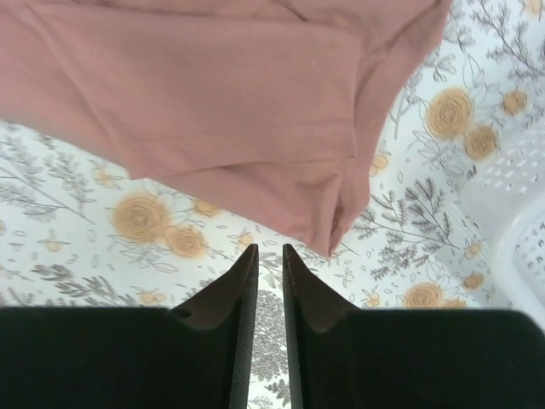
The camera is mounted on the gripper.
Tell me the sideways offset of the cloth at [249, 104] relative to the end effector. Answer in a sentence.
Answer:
The horizontal offset in the image from the tool tip to the cloth is 16 millimeters to the left.
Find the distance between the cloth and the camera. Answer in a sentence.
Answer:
The cloth lies at roughly 232 millimeters from the camera.
